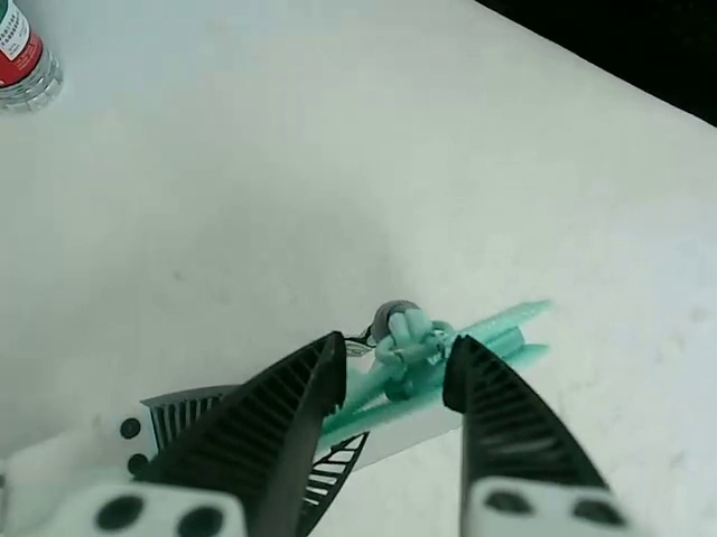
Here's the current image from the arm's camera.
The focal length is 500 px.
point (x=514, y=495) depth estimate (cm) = 8
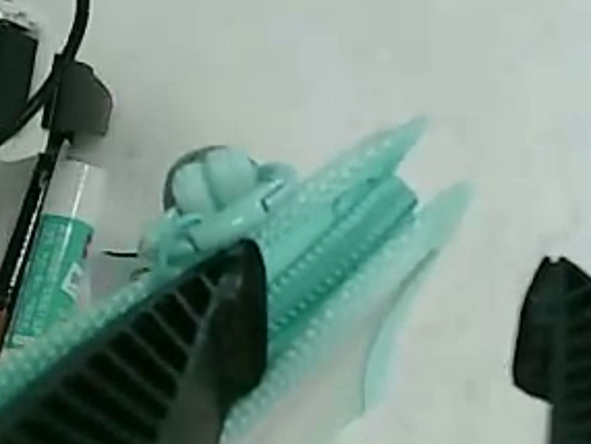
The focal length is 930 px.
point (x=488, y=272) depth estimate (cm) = 29
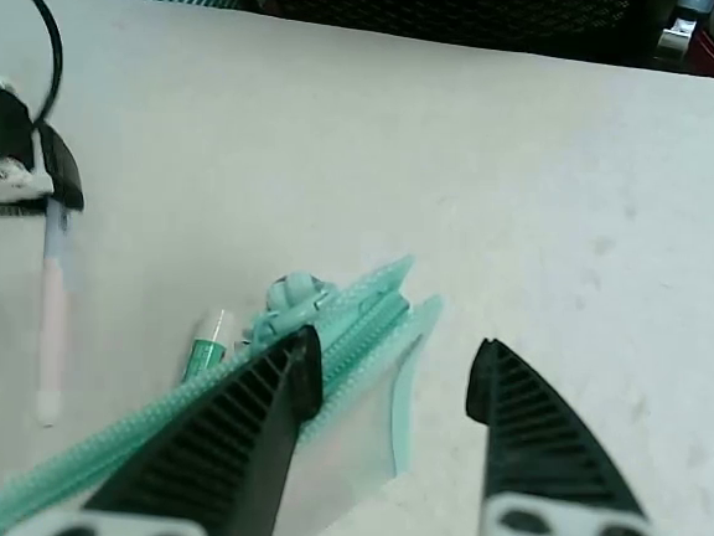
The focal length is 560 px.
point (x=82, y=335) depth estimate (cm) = 29
